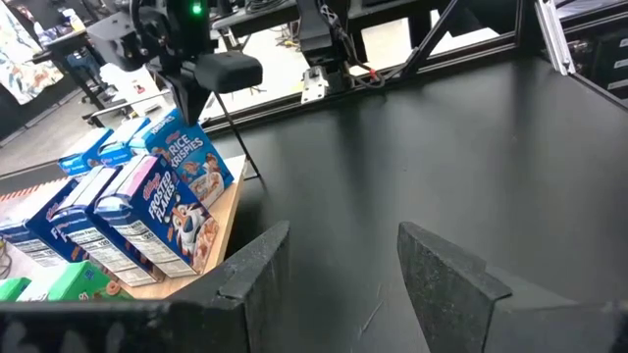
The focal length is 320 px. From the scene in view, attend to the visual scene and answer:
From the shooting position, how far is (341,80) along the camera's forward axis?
0.64m

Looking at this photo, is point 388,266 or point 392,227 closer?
point 388,266

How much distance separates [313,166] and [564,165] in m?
0.33

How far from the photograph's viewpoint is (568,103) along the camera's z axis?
44.9 cm

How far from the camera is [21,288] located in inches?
8.91

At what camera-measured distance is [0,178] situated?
3.24 m

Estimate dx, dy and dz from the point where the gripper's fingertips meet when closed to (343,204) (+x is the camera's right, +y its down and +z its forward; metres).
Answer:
(0.026, 0.015, 0.320)

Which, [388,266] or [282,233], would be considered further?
[388,266]

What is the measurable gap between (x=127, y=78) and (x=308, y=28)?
11.439 feet

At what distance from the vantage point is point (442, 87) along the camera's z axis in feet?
1.90

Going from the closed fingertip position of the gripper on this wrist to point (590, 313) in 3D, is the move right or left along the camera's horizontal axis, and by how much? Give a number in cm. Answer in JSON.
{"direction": "right", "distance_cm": 2.4}

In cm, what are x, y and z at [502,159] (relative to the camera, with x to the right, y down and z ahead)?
(23.9, -2.6, 40.5)

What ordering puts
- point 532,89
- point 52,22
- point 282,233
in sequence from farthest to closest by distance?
point 52,22
point 532,89
point 282,233

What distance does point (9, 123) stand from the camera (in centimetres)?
426.0

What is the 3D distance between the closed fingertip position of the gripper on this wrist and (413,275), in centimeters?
2.7

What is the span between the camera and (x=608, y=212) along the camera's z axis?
12.25 inches

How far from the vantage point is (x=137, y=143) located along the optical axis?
1.199 ft

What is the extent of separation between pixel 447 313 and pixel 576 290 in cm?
27.9

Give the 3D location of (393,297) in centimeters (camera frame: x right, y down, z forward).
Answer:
(7.6, 11.6, 31.2)

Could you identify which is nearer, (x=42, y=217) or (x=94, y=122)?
(x=42, y=217)

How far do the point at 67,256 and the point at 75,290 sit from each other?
15.5cm

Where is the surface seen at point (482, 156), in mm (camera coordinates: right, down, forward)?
(220, -31, 421)

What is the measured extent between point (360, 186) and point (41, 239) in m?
0.36

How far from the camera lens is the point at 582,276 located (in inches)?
10.83

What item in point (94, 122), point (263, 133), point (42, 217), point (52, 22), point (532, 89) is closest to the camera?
point (42, 217)

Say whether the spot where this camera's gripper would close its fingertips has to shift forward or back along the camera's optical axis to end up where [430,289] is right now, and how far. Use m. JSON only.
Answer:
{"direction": "back", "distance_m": 0.027}

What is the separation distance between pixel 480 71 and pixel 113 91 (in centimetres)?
418.0
